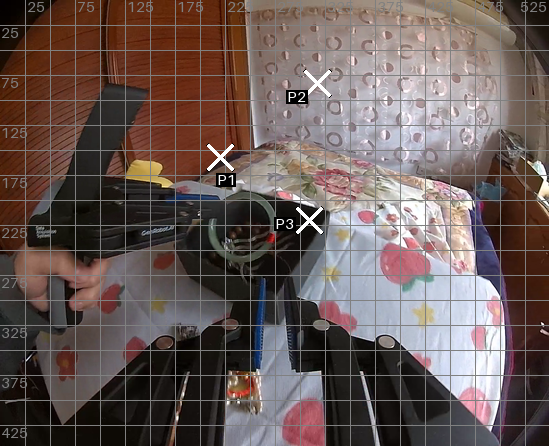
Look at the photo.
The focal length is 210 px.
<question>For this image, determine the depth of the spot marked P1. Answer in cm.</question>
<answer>120.4</answer>
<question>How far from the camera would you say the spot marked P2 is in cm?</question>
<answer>155.1</answer>
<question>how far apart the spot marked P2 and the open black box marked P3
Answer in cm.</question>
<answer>189.8</answer>
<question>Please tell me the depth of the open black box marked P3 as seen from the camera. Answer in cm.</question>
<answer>24.6</answer>
